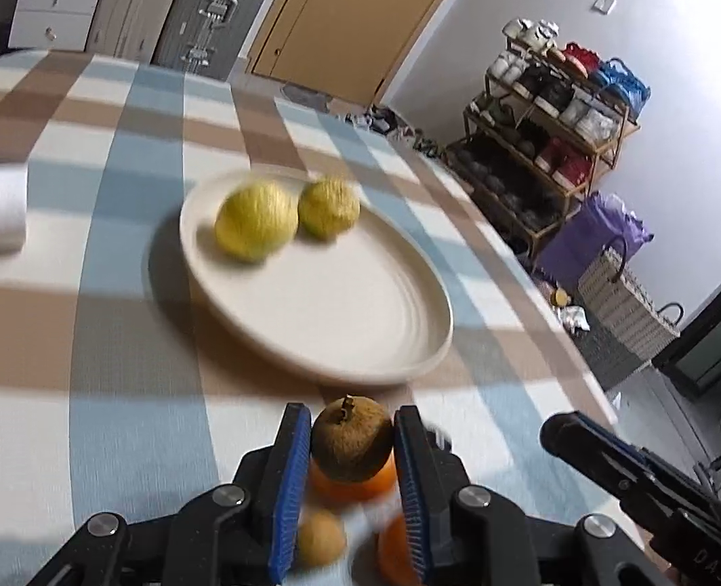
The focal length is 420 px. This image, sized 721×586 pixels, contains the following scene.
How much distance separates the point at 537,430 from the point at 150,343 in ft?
0.93

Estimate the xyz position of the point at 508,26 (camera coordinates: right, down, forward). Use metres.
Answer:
(0.677, -1.220, 1.531)

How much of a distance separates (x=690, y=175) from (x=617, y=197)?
36.4 centimetres

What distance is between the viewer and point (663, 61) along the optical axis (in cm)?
123.6

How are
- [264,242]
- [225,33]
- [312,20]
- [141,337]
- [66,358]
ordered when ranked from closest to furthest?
[66,358] → [141,337] → [264,242] → [225,33] → [312,20]

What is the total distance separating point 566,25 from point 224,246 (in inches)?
85.86

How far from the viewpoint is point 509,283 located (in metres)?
0.47

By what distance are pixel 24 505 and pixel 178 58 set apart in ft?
5.74

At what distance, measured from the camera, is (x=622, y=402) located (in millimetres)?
1502

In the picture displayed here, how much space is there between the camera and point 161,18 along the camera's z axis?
4.006 ft

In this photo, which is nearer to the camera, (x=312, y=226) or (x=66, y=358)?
(x=66, y=358)

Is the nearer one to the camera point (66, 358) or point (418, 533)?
point (418, 533)

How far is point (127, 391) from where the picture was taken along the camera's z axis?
0.17 m

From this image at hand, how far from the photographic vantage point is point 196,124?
1.247 feet

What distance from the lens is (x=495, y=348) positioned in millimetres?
354

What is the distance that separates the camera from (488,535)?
0.07 meters

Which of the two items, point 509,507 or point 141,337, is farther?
point 141,337

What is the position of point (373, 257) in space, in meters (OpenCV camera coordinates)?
(0.010, -0.030, 0.347)

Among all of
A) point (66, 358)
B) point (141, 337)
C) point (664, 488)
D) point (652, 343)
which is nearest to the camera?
point (664, 488)

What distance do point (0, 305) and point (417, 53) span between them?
275.6 centimetres

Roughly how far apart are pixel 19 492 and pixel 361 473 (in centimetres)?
13.5

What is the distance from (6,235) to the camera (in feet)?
0.53

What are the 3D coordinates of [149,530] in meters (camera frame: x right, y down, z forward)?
(-0.046, 0.051, 0.071)
